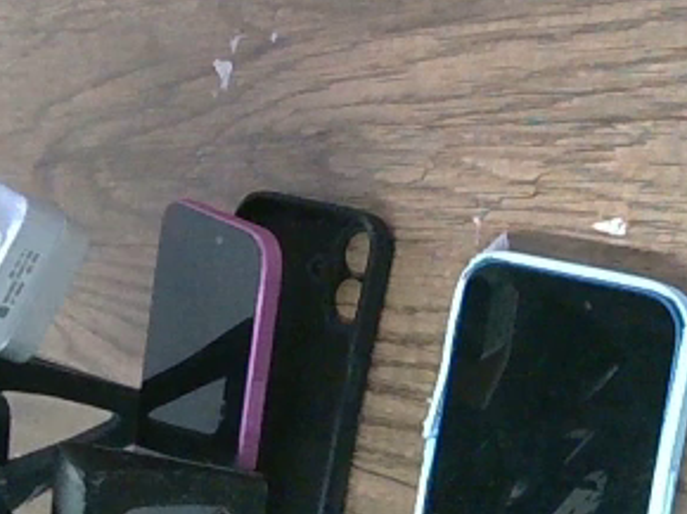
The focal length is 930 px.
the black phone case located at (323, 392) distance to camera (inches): 13
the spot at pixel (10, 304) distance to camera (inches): 10
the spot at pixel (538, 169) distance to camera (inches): 12
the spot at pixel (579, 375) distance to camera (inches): 11
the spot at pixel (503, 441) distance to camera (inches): 11
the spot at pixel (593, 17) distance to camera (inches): 11
